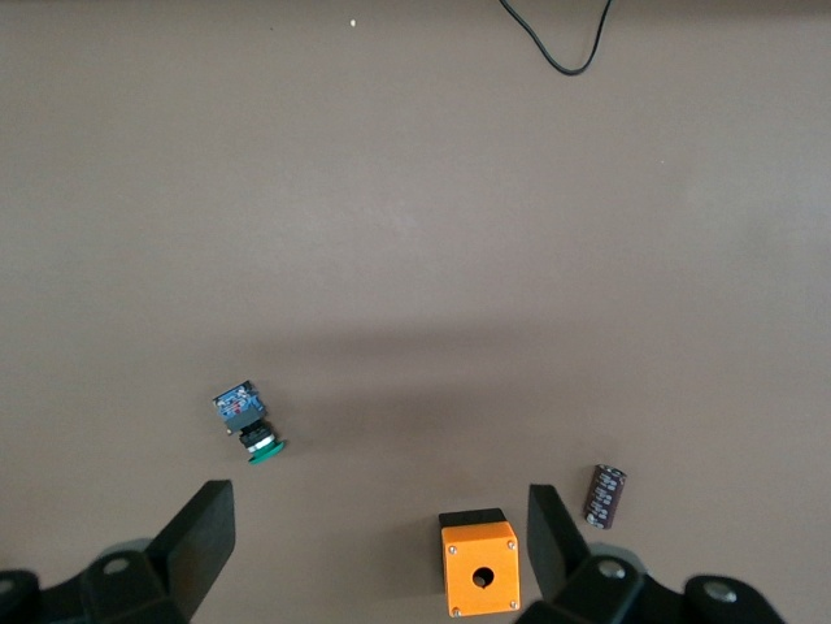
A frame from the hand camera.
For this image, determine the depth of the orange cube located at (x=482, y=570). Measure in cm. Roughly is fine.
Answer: about 51 centimetres
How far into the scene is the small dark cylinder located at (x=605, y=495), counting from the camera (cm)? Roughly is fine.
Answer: about 55 centimetres
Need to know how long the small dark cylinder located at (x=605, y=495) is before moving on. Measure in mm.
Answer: about 69 millimetres
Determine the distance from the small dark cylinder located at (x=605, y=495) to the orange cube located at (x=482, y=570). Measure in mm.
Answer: about 157 millimetres
